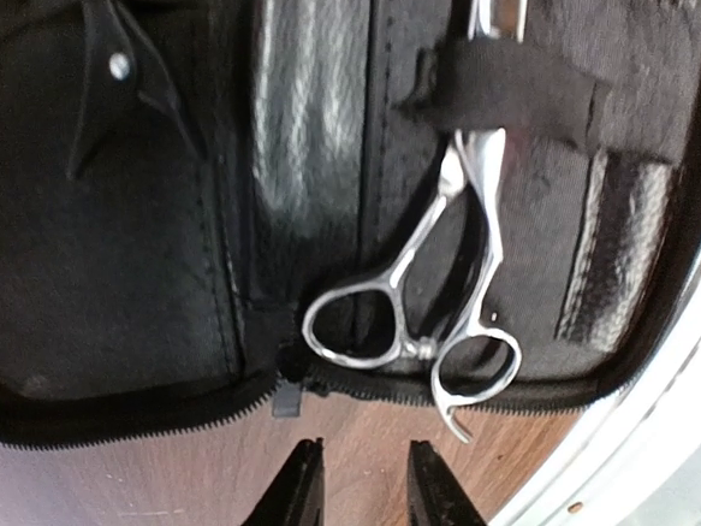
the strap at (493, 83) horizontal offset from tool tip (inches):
1.0 right
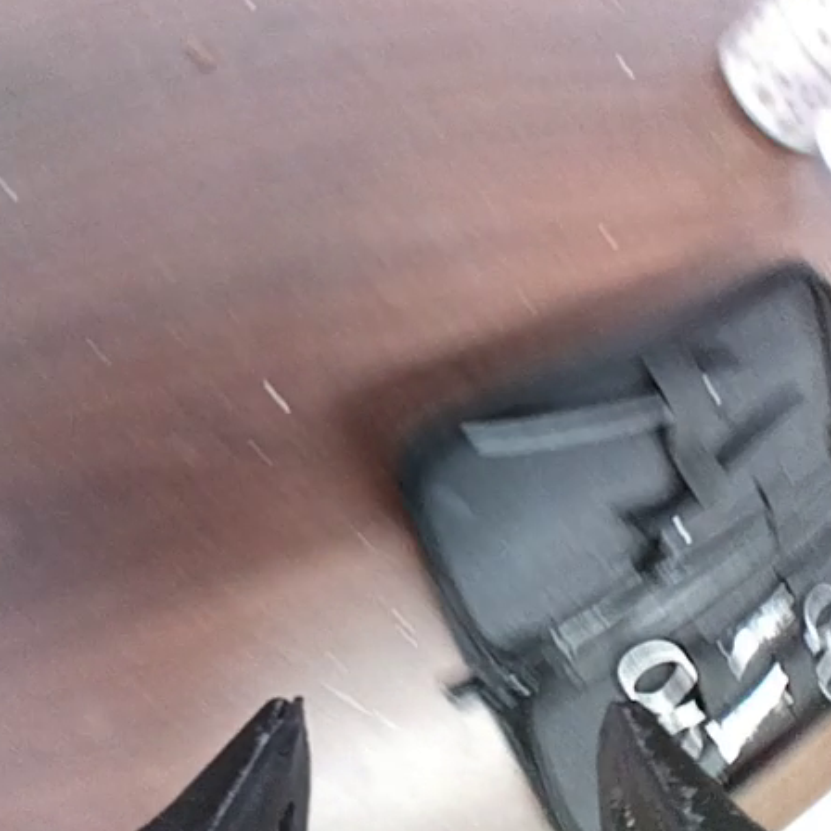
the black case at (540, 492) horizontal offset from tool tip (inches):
1.2 right
